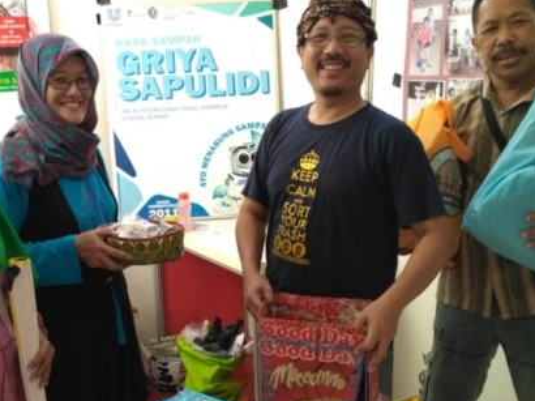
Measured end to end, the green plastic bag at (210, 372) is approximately 38 cm.
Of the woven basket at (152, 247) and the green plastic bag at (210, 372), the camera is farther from the green plastic bag.
